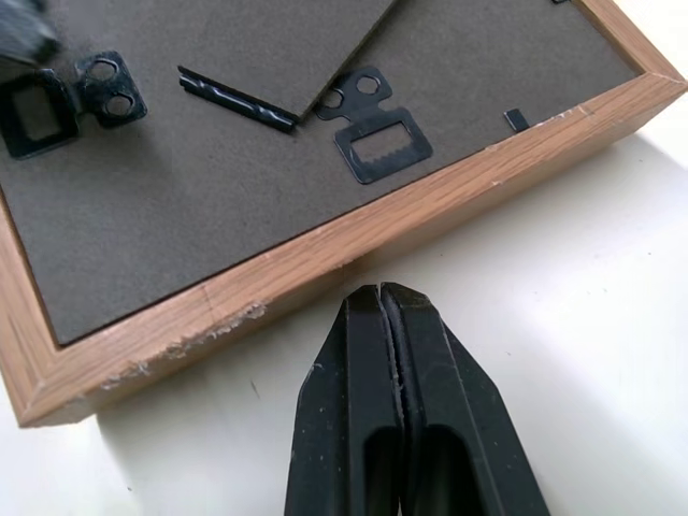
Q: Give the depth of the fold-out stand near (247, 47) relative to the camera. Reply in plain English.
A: 105 mm from the camera.
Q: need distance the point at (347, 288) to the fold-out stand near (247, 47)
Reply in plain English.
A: That's roughly 65 mm.
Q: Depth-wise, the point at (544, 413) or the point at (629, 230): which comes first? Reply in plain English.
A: The point at (544, 413) is closest.
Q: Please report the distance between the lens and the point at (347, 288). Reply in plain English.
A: Its depth is about 98 mm.
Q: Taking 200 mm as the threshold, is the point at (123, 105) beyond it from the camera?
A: Nope.
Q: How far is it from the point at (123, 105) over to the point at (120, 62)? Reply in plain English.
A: Looks like 13 mm.
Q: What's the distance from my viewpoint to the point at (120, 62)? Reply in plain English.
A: The point at (120, 62) sits about 103 mm away.
